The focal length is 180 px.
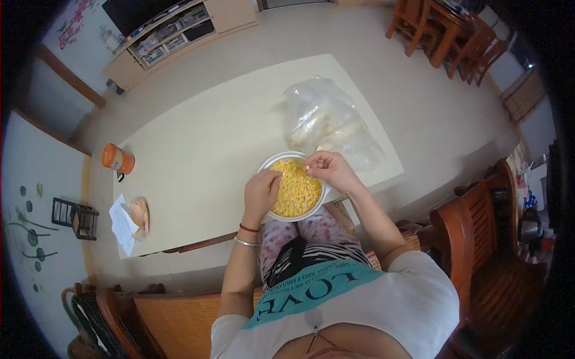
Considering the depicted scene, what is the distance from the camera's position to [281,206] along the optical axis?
458 mm

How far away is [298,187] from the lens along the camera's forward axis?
490 millimetres

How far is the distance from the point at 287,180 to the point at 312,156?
0.408 ft

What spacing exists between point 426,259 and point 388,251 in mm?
136

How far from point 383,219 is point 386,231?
30 mm

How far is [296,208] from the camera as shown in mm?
458

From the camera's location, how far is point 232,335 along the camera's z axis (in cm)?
21.8

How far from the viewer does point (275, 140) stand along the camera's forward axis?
0.582m

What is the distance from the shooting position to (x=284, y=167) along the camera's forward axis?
493 millimetres

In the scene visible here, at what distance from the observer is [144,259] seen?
3.600ft

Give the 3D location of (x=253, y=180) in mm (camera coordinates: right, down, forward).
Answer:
(-61, -13, 411)

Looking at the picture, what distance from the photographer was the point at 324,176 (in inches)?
14.87

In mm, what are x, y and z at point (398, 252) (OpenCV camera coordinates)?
(271, 153, 340)

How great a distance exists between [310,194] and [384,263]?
0.262 metres

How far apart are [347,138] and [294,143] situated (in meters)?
0.163

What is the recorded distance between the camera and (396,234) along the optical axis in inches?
13.69

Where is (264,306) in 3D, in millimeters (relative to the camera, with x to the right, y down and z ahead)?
(-30, 213, 273)
